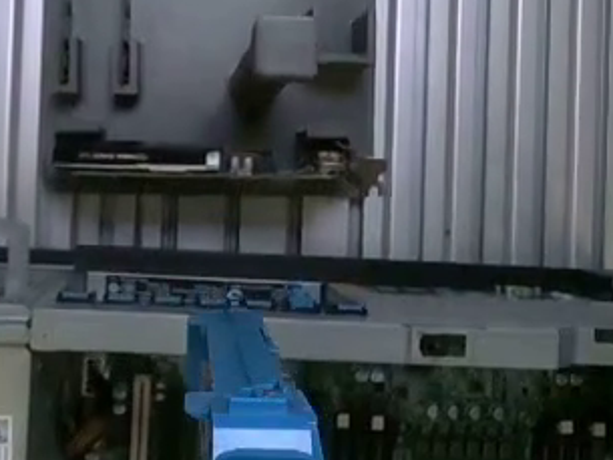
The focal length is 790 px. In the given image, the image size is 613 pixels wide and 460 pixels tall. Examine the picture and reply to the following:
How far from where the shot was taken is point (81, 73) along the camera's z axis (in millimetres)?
467

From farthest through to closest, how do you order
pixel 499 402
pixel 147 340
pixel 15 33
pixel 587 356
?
pixel 499 402
pixel 15 33
pixel 587 356
pixel 147 340

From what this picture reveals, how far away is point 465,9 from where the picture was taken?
1.699 feet

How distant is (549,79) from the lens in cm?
53.0

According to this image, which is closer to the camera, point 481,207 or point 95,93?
point 95,93

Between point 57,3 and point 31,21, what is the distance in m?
0.022

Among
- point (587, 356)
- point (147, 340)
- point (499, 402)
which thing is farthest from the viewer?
point (499, 402)

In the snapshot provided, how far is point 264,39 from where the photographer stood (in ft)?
1.161

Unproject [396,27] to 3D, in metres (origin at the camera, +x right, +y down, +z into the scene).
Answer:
(0.057, -0.130, 0.511)

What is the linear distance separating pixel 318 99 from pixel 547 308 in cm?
18.1

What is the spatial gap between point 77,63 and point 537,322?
0.957 ft

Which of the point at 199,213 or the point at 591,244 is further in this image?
the point at 591,244

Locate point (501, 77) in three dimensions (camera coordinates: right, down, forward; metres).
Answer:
(0.123, -0.099, 0.524)

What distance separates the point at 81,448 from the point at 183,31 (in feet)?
0.829

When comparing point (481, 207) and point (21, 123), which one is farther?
point (481, 207)

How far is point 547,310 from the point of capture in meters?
0.431

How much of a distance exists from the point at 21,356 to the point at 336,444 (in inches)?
9.23

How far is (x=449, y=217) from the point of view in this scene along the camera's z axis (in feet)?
1.711

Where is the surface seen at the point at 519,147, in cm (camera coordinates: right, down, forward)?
(13.5, -5.3, 52.7)

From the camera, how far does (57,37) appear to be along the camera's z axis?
460 mm

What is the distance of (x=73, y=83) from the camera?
0.450 meters

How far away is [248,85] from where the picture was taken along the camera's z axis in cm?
41.1

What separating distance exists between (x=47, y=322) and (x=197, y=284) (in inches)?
6.58
